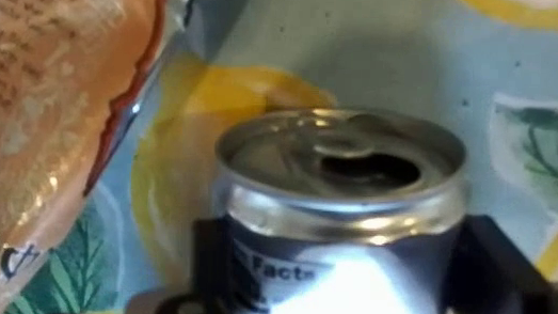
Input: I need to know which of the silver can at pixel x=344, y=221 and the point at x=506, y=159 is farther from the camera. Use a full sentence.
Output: Seen from the camera, of the silver can at pixel x=344, y=221 and the point at x=506, y=159 the further one is the point at x=506, y=159.
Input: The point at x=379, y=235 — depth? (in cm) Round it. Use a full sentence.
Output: The point at x=379, y=235 sits 15 centimeters from the camera.
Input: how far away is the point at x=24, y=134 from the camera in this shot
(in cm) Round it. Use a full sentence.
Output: From the lens, the point at x=24, y=134 is about 17 centimeters away.
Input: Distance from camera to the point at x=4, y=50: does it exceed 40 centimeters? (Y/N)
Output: N.
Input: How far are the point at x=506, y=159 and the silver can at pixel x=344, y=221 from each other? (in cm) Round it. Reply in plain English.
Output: Straight-line distance, the point at x=506, y=159 to the silver can at pixel x=344, y=221: 7 centimeters.
